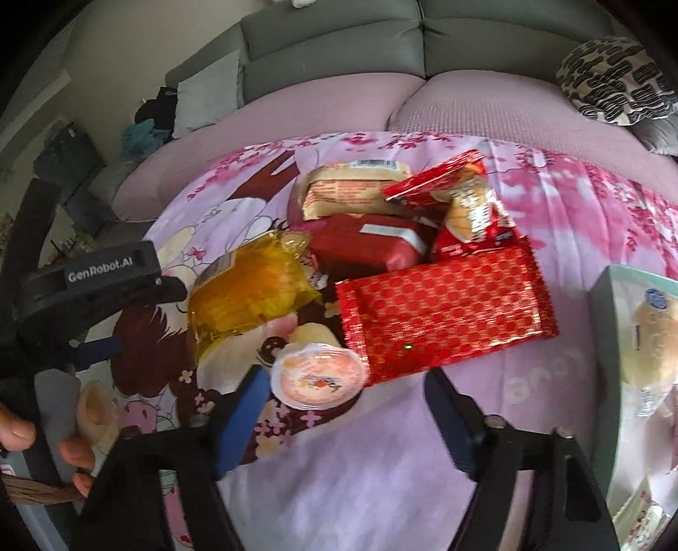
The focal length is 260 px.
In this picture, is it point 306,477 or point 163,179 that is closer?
point 306,477

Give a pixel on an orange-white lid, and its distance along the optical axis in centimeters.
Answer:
[318,374], 11.8 centimeters

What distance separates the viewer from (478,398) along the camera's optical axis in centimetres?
11.1

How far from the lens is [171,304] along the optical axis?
0.671 ft

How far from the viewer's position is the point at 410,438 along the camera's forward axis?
0.111 m

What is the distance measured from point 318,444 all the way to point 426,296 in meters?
0.096

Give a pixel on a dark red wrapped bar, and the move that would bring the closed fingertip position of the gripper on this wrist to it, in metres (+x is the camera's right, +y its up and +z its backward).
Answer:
(368, 248), offset (0.013, 0.066, -0.022)

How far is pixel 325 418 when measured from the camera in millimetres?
128

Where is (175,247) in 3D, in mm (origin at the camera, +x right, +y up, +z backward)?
(-191, 58, -246)

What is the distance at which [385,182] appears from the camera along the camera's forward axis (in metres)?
0.175

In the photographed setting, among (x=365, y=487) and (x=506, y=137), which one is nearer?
(x=365, y=487)

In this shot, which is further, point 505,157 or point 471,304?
point 505,157

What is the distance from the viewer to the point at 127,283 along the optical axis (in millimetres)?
92

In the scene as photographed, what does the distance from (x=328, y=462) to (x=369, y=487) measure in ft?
0.081

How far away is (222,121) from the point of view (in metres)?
0.669

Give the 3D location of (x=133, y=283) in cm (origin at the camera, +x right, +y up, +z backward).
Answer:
(-10.2, 0.7, -9.6)

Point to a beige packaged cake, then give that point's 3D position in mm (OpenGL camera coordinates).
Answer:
(351, 190), at (5, 79, -179)

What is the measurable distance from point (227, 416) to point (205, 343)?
0.114 metres

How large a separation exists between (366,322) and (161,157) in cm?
114.5

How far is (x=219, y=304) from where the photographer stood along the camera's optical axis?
15.1cm
